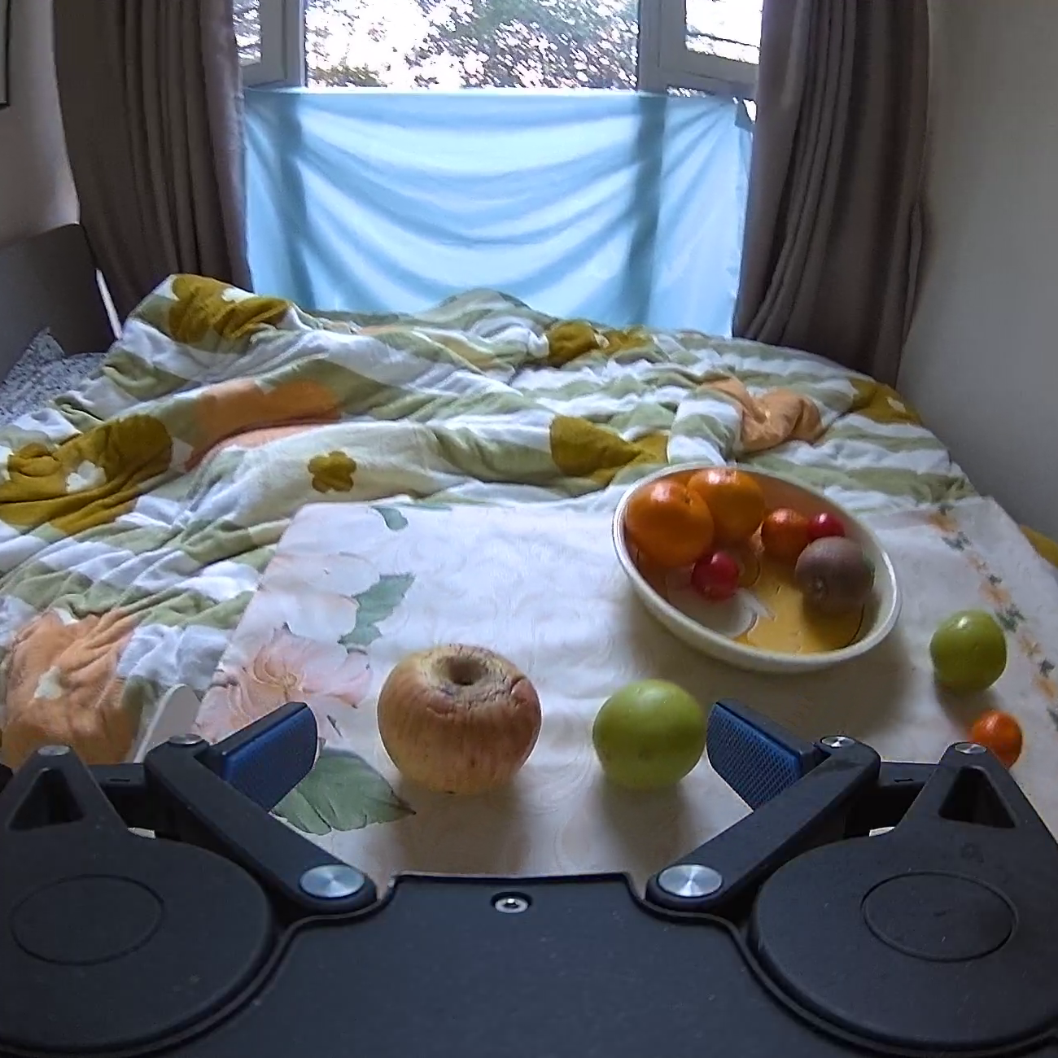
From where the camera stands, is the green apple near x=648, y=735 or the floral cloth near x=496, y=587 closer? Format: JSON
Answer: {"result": "green apple"}
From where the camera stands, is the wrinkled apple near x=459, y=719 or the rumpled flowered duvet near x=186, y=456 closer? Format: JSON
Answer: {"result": "wrinkled apple"}
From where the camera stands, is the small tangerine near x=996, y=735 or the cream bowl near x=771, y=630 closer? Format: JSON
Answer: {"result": "small tangerine"}
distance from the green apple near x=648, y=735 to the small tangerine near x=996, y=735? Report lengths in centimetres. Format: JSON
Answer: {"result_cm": 21.4}
